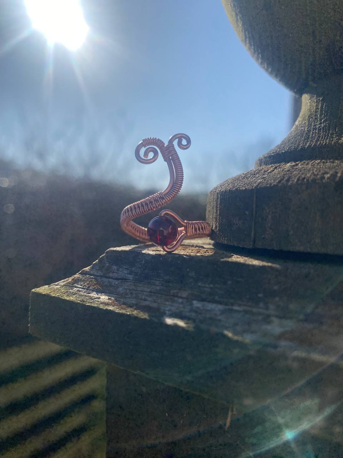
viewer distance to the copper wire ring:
0.112 metres
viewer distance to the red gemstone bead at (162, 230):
0.095 metres
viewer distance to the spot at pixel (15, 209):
0.143 metres
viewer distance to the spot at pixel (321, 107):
0.097 metres
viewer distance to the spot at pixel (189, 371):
0.071 metres
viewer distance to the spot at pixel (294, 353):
0.064 metres
